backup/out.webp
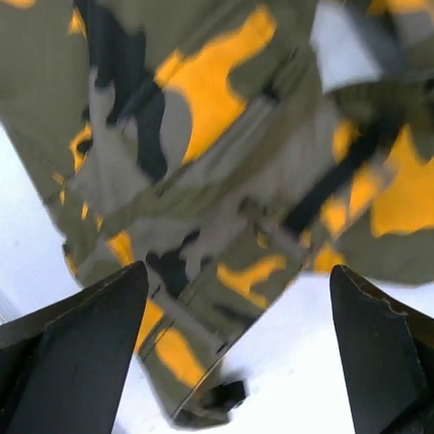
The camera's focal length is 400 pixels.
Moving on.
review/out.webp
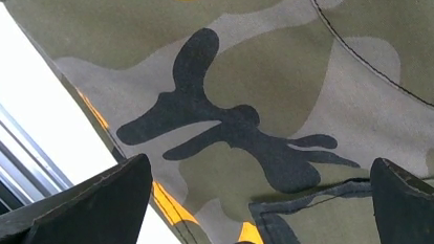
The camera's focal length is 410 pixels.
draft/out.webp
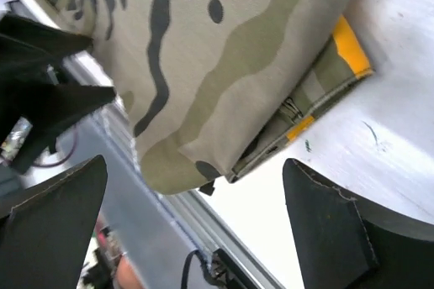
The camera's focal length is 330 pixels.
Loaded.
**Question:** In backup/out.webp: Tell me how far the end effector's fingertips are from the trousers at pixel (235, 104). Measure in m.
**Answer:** Roughly 0.144 metres.

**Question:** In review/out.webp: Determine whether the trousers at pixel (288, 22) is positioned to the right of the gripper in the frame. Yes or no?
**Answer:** Yes

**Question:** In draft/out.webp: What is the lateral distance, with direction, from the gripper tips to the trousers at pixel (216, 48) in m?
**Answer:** Looks like 0.011 metres to the right.

